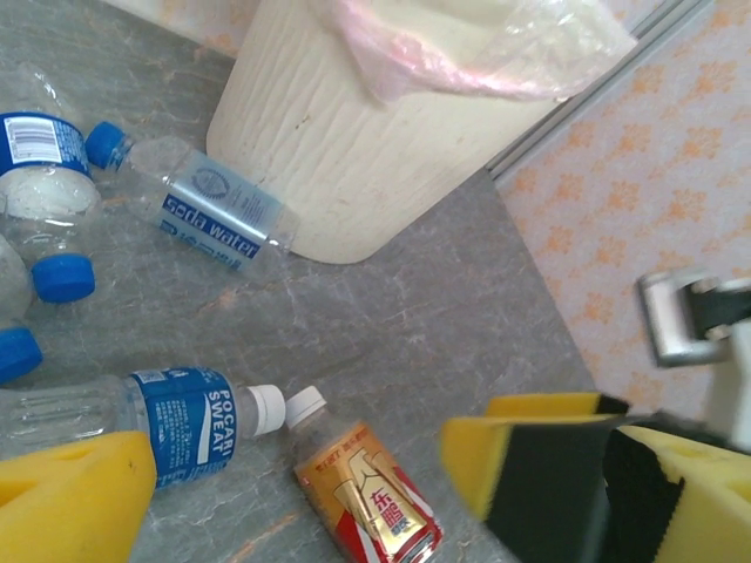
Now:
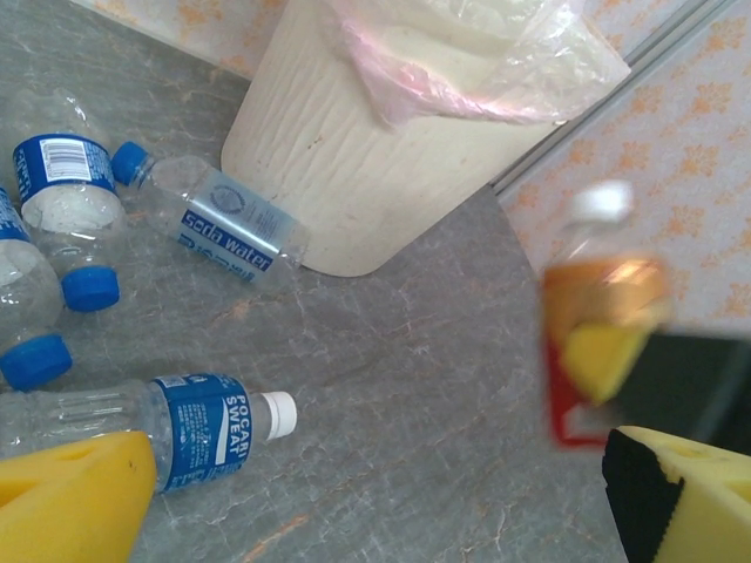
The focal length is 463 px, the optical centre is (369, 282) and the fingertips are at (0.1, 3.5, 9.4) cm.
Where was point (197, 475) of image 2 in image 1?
[177, 476]
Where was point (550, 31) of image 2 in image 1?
out of view
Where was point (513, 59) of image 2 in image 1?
[513, 27]
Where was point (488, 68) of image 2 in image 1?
[486, 38]
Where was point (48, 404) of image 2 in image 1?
[10, 403]
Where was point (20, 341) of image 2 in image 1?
out of view
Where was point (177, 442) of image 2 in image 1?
[156, 442]
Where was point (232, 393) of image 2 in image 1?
[215, 388]
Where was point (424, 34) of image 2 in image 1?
[416, 2]
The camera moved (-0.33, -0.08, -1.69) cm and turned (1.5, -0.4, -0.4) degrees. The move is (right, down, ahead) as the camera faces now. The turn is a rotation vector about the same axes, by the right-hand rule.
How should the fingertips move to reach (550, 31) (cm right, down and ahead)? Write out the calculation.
Match in image 1: out of view, so can't triangulate
Depth ≈ 26.3 cm
Right of the camera ≈ 10.4 cm
Down from the camera ≈ -14.5 cm
From the fingertips = (right, down, depth) - fingertips = (10.4, -14.5, 26.3) - (0.1, 3.5, 9.4) = (10.3, -18.0, 16.9) cm
Would closing now pinch that exact spot? no
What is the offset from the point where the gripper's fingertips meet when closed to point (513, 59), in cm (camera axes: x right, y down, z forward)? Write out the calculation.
Match in image 1: (513, 27)
Lens distortion: small
Corrected for the turn = (513, 27) rotated by (-1.5, 0.4, 0.4) degrees = (516, 43)
Disparity in y = 43 - 59 = -16 px
Pixels from centre = 43 - 282 = -239 px
Depth = (focal length * move down - pixels from centre * move ahead) / disparity = (463 * (-0.08) - (-239) * (-1.69)) / (-16) = (-37.04 - 403.91) / (-16) = -440.95 / (-16) = 27.6 cm
Right of the camera ≈ 8.6 cm
Down from the camera ≈ -13.5 cm
From the fingertips = (right, down, depth) - fingertips = (8.6, -13.5, 27.6) - (0.1, 3.5, 9.4) = (8.5, -17.0, 18.2) cm
Would closing now pinch that exact spot? no
